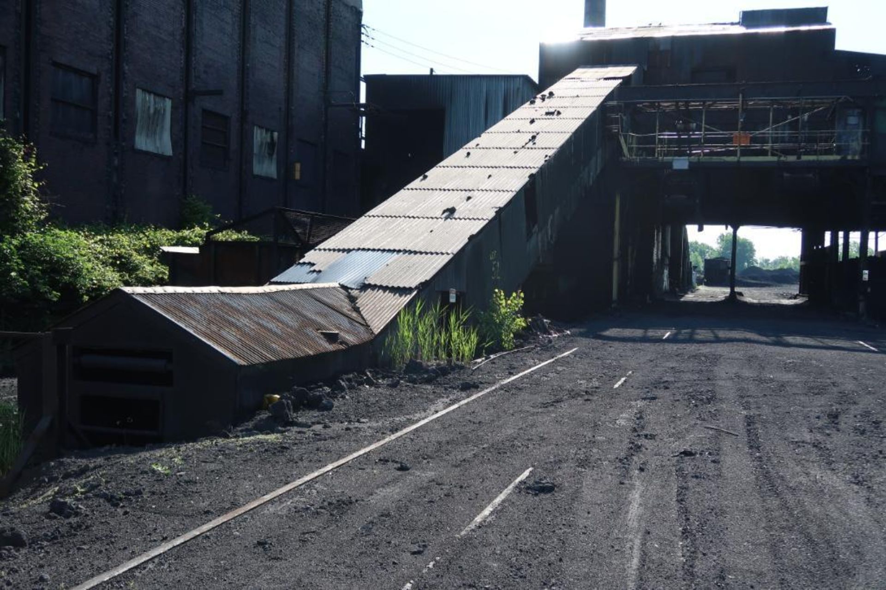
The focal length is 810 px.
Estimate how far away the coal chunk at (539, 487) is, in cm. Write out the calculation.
Edge pixels: (525, 488), (556, 485)
True size: about 25.6 cm
Size in the image = sqrt((556 - 525)^2 + (488 - 485)^2) = 31 px
Distance from the camera = focal length * true size / size in the image = 810 * 25.6 / 31 = 668.9 cm
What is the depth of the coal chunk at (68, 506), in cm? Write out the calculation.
Edge pixels: (49, 503), (82, 512)
True size: about 25.8 cm
Size in the image = sqrt((82 - 49)^2 + (512 - 503)^2) = 34 px
Distance from the camera = focal length * true size / size in the image = 810 * 25.8 / 34 = 614.6 cm
